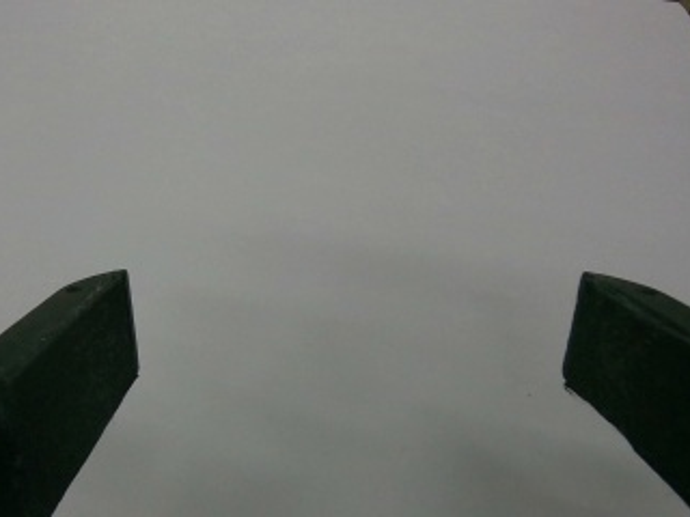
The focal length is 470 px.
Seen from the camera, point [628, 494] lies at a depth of one hundred twelve millimetres.
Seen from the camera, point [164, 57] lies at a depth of two hundred fifty-nine millimetres.
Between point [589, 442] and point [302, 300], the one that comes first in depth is point [589, 442].
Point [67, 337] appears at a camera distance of sixty millimetres.
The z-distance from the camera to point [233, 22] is two hundred ninety-five millimetres.
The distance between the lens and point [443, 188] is one hundred eighty-five millimetres.
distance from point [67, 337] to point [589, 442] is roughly one hundred nineteen millimetres
